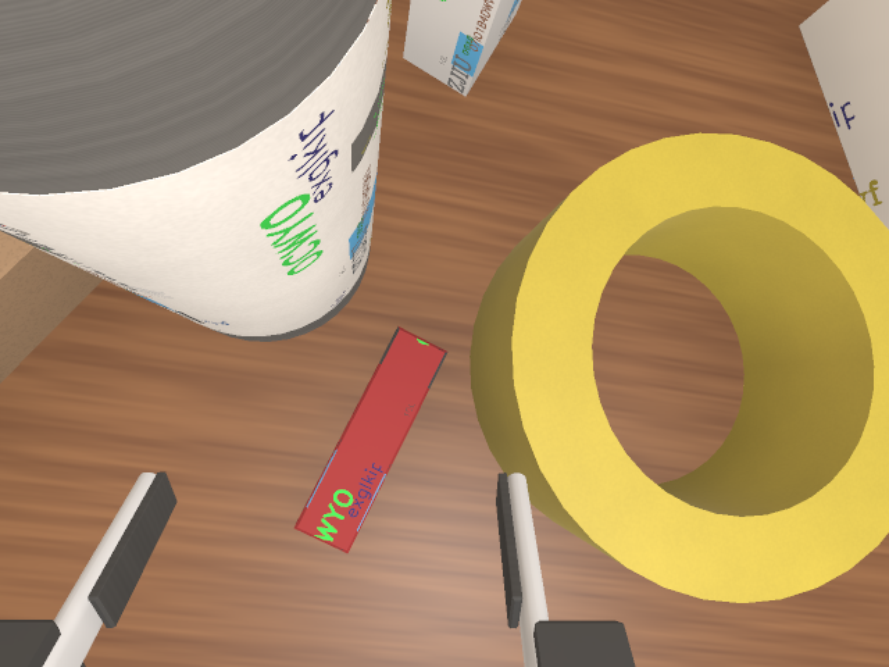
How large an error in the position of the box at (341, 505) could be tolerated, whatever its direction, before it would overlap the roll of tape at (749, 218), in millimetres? 9
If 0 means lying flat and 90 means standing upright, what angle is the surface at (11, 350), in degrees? 90
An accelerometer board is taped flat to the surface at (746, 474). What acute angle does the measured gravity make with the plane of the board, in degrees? 0
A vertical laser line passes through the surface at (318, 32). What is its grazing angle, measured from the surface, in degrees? 0
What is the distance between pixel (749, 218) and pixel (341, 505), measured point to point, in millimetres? 133
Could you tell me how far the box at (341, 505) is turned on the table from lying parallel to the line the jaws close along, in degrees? 64
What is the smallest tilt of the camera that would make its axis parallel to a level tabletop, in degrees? 79
